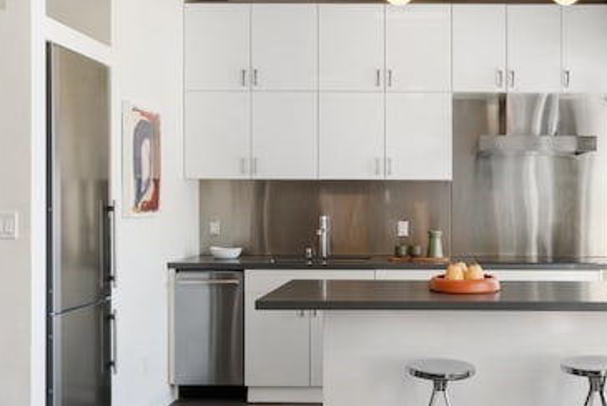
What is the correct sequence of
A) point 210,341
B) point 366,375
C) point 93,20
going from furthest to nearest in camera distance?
point 210,341, point 93,20, point 366,375

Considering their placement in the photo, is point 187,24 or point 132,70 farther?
point 187,24

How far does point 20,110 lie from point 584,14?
12.3 ft

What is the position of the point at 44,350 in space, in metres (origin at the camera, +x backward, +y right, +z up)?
(-3.46, -1.17, -0.67)

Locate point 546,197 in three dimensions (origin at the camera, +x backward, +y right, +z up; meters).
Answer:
(-5.41, 1.87, 0.05)

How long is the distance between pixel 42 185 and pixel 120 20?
4.02ft

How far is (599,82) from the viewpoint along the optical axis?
16.3 feet

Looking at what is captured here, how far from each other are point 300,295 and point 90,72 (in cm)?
163

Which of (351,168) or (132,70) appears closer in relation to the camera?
(132,70)

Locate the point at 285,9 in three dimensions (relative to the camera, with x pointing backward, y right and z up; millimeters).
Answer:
(-5237, -124, 1386)

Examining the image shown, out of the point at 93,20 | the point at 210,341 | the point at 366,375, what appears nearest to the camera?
the point at 366,375

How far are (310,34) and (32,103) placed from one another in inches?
92.8

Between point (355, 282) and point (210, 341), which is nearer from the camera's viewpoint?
point (355, 282)

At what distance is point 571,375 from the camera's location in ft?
10.1

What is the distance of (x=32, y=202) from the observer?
11.0ft

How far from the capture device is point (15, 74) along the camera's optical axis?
337cm

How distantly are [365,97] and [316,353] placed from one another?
1.83m

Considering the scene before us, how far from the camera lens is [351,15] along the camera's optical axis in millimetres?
5181

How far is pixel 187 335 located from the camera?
504 cm

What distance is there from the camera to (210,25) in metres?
5.31

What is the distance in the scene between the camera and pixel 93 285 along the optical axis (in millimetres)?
3858

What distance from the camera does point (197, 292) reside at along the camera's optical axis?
198 inches

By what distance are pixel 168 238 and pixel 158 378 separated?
0.92m
